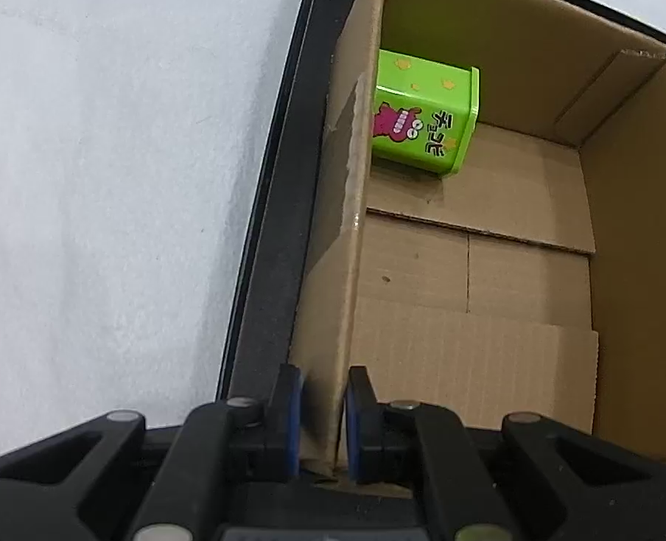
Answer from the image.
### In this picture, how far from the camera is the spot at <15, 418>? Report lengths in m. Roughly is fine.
0.22 meters or so.

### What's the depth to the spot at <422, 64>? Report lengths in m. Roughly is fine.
Approximately 0.24 meters.

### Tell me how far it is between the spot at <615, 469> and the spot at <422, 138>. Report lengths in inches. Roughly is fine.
Around 8 inches.

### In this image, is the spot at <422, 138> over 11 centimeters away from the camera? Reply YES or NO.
YES.

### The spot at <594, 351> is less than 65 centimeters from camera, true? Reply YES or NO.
YES.

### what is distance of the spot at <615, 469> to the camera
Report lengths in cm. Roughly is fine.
Somewhere near 7 centimeters.

